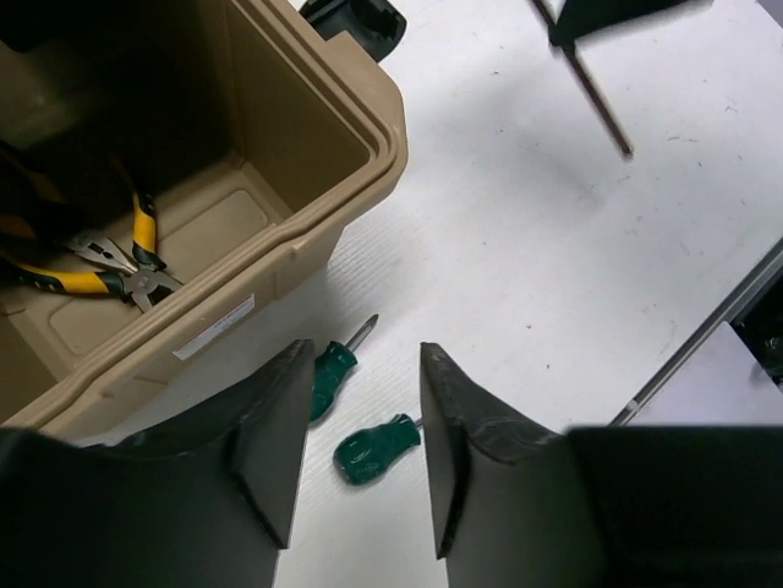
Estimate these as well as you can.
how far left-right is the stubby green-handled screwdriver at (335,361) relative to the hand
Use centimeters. left by 2.7
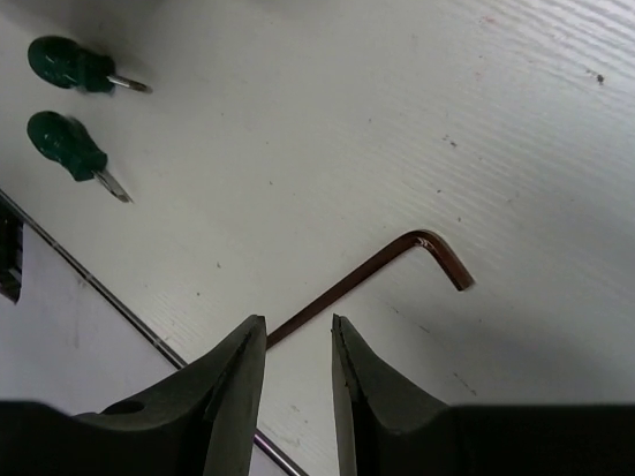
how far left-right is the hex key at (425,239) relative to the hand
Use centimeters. right by 6.1
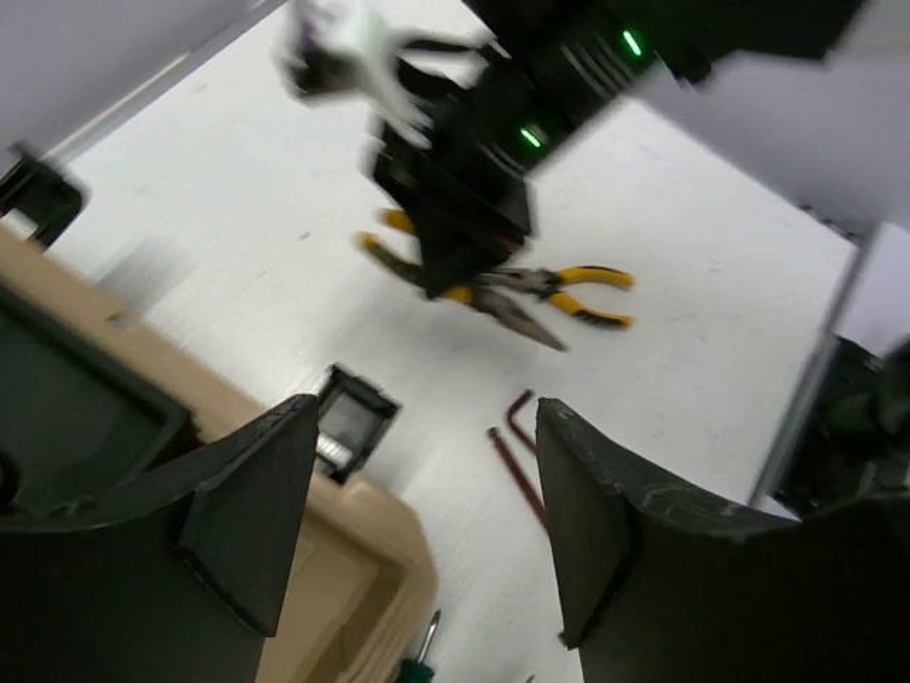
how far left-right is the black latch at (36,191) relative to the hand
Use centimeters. left by 26.0
